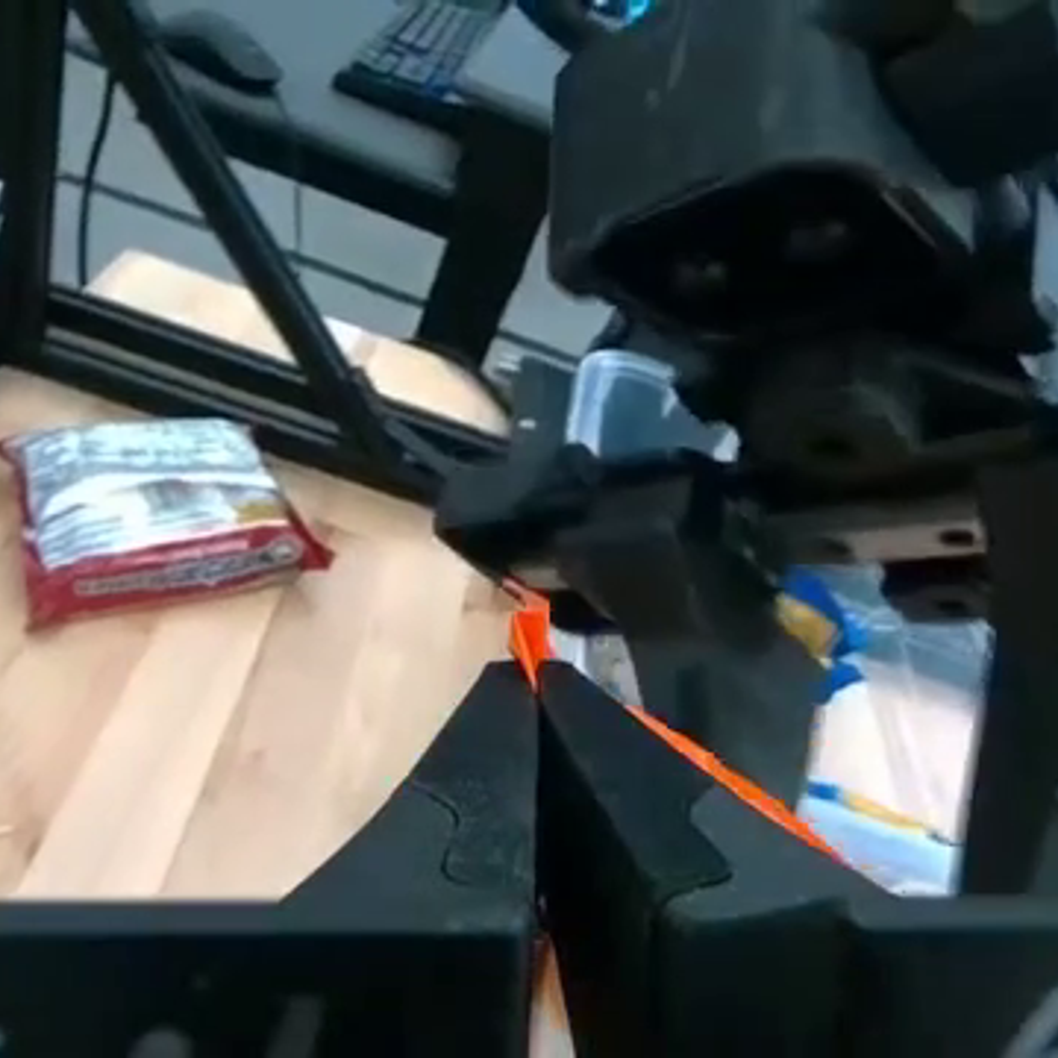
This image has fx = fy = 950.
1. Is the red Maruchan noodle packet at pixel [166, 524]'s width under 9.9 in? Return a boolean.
True
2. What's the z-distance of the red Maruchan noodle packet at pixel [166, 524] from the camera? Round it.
I'd estimate 44 cm.
